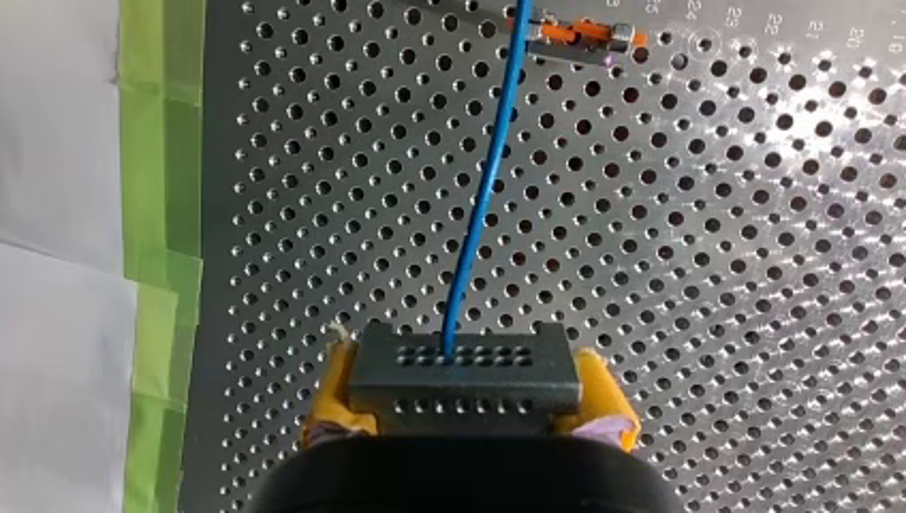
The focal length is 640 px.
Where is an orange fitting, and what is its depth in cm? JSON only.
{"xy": [571, 37], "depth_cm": 18.6}
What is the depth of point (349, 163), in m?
0.370
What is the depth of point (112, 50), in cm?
36.6
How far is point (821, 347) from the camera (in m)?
0.373
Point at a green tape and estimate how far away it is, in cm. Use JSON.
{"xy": [161, 161], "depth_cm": 38.3}
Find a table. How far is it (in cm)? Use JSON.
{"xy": [748, 268], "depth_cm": 36.1}
